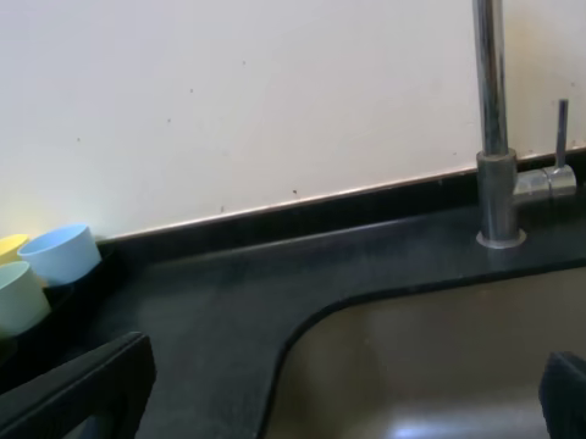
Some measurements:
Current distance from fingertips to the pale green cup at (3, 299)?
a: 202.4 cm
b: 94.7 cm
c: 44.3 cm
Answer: c
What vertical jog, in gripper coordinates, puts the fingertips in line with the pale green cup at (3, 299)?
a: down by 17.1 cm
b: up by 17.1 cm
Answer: a
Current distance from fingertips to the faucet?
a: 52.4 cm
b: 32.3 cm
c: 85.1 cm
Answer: b
